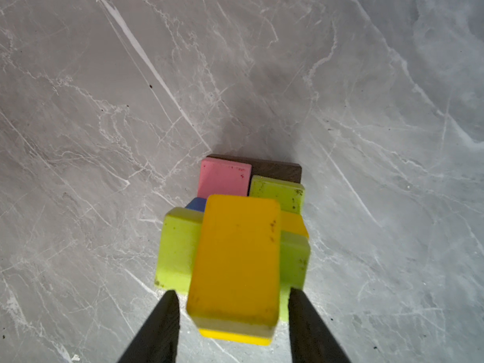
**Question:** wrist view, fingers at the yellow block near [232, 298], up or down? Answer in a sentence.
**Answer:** The gripper should go up.

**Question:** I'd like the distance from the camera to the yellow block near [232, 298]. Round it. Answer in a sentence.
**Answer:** That's 8 cm.

